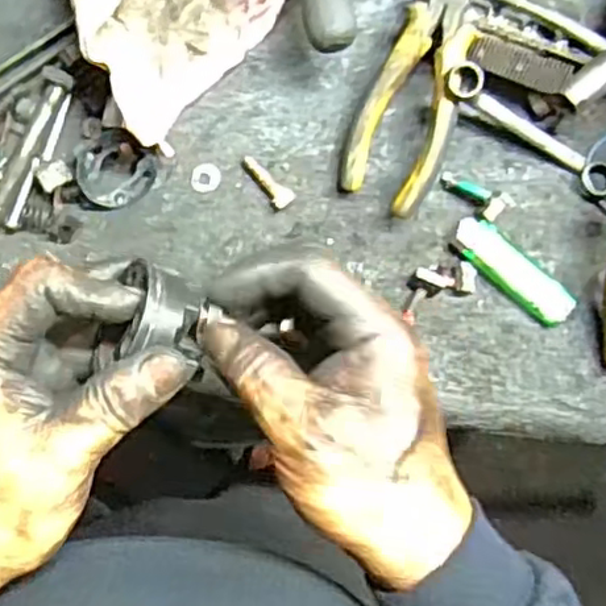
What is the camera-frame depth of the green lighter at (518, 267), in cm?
48.0
